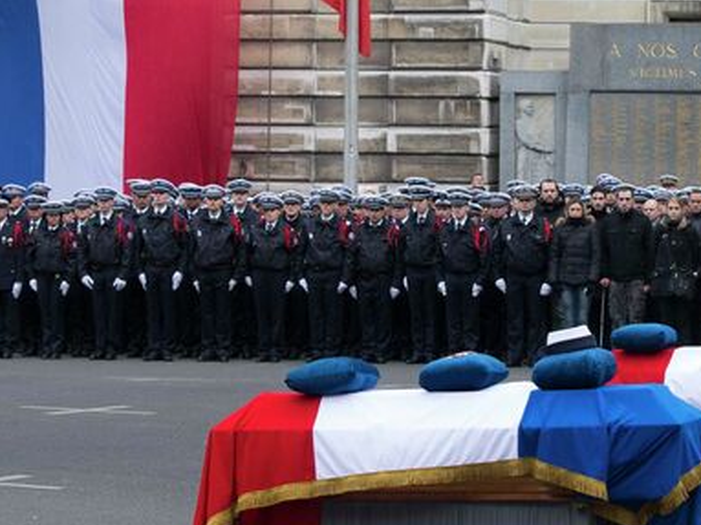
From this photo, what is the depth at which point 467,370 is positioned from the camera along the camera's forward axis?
9046 mm

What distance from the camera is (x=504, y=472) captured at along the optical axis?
28.4 feet

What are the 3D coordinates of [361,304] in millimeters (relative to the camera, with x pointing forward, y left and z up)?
(23899, -112, -427)

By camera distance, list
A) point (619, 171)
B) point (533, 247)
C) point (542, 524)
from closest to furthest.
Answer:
point (542, 524) → point (533, 247) → point (619, 171)

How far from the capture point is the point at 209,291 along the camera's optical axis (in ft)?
79.7

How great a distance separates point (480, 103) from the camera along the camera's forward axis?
29614 mm

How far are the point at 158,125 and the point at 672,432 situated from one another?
22.0 metres

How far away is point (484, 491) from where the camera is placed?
8.79 m

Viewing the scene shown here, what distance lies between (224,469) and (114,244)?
15.5 metres

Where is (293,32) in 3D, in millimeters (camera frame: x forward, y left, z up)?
(30424, 735, 2987)

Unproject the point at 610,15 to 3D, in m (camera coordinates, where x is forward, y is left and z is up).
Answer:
(31.69, -3.52, 3.34)

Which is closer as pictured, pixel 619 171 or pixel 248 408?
pixel 248 408

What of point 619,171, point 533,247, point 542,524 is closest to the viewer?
point 542,524

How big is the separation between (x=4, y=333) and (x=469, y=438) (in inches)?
658

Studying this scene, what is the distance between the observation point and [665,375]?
11.5 meters

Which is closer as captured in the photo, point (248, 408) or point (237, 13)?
point (248, 408)

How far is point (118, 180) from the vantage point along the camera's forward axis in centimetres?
3004

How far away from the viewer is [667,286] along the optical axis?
2234 centimetres

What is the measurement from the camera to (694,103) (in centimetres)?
2768

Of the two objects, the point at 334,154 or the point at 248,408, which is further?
the point at 334,154

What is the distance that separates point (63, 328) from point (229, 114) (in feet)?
20.3

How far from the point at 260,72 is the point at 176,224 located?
6.35 metres

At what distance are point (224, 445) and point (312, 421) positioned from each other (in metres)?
0.37
